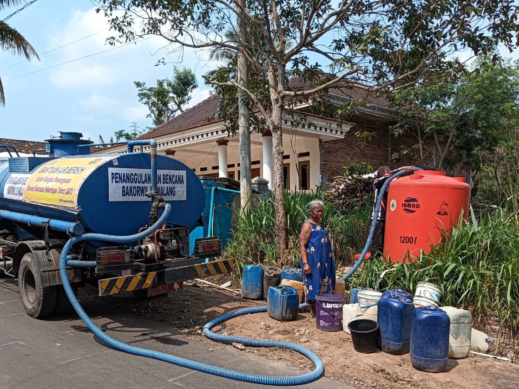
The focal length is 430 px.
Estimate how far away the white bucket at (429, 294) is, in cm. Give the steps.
Edge pixels: (413, 295), (442, 295)
True size ≈ 33.6 cm
Apparent size = 442 - 413 = 29 px
Depth = focal length * true size / apparent size = 430 * 33.6 / 29 = 498.2 cm
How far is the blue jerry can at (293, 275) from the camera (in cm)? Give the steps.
Edge pixels: (281, 273), (302, 274)
True size ≈ 33.2 cm
Apparent size = sqrt((302 - 281)^2 + (274 - 273)^2) = 21 px
Depth = focal length * true size / apparent size = 430 * 33.2 / 21 = 679.8 cm
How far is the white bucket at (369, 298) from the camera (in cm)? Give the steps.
Edge pixels: (357, 296), (381, 296)
True size ≈ 29.6 cm
Apparent size = 381 - 357 = 24 px
Depth = focal length * true size / apparent size = 430 * 29.6 / 24 = 530.3 cm
